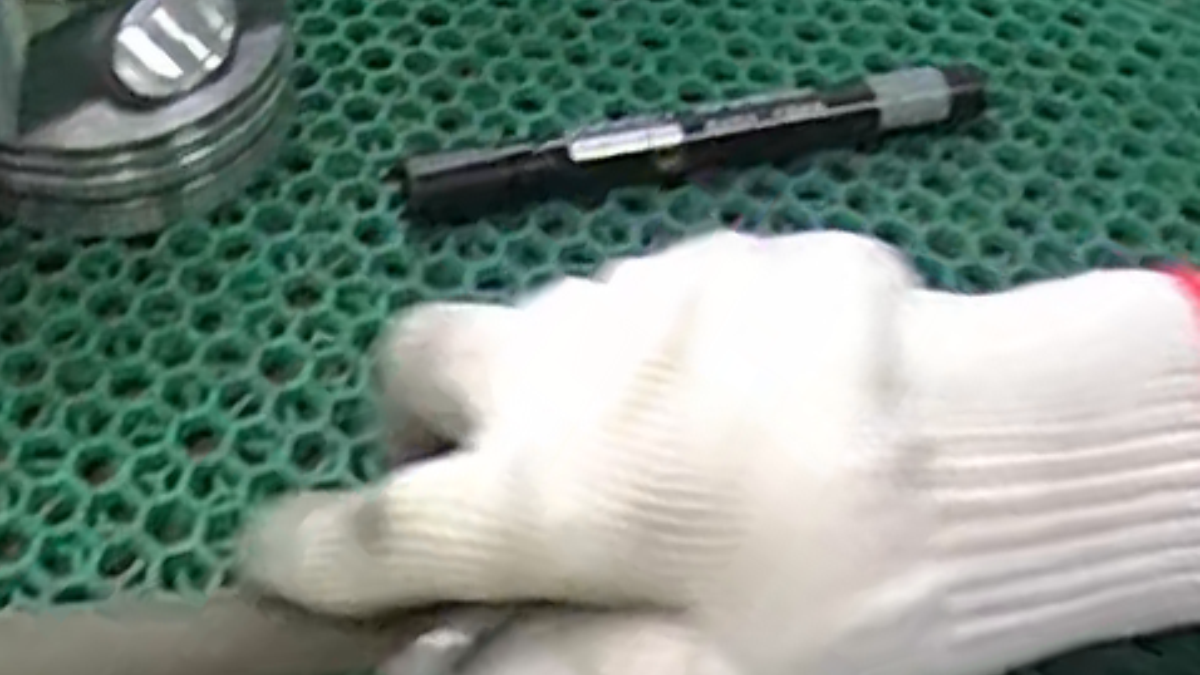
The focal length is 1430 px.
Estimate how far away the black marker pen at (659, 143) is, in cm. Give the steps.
Opposite edges: (402, 194), (987, 87)
Real size across the view: about 14.3 cm
Size in pixels = sqrt((987 - 402)^2 + (194 - 87)^2) = 595 px
Distance from the camera = focal length * real size / size in pixels = 1430 * 14.3 / 595 = 34.4 cm
